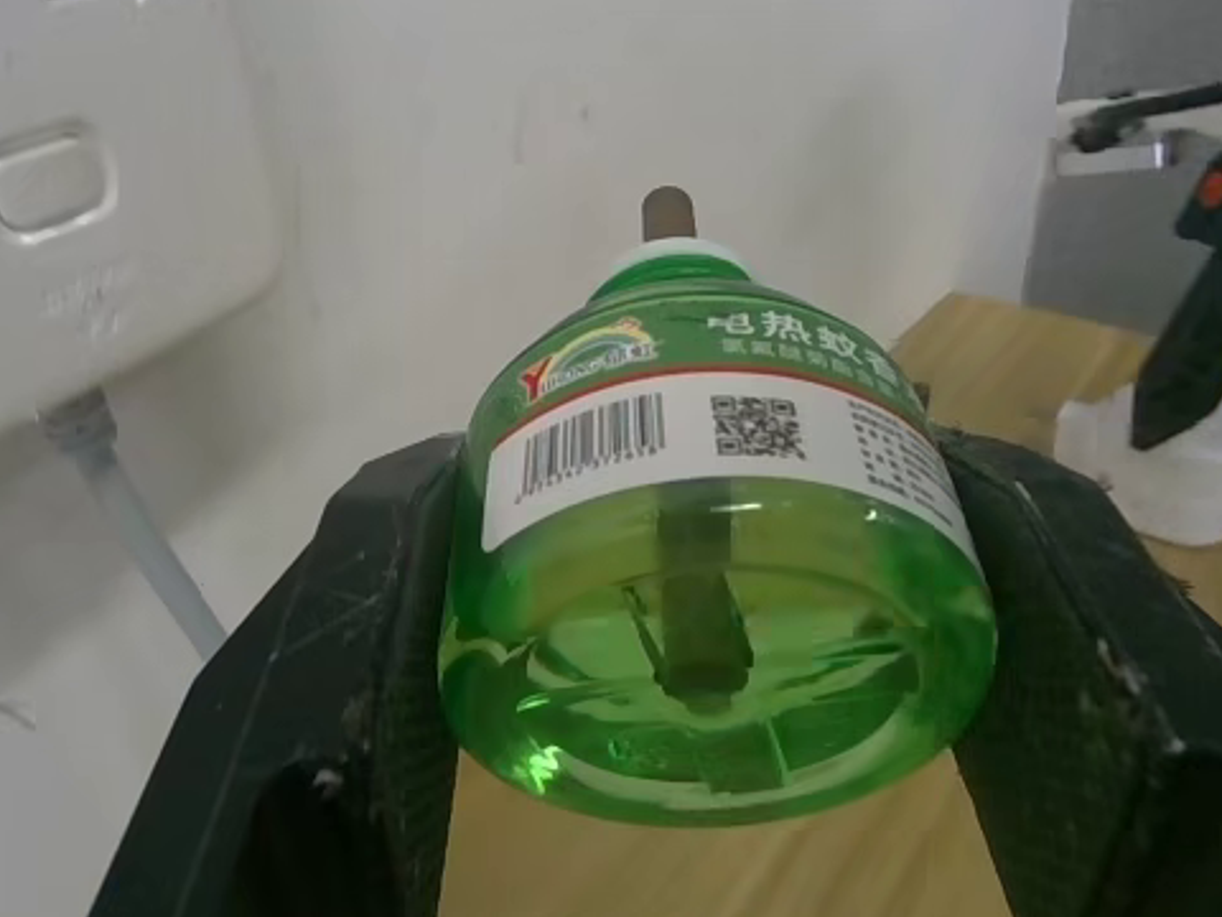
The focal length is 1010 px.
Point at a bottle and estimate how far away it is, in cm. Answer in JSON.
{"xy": [719, 612], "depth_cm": 7.0}
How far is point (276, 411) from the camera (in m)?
0.23
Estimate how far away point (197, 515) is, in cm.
21.9
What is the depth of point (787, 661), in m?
0.07
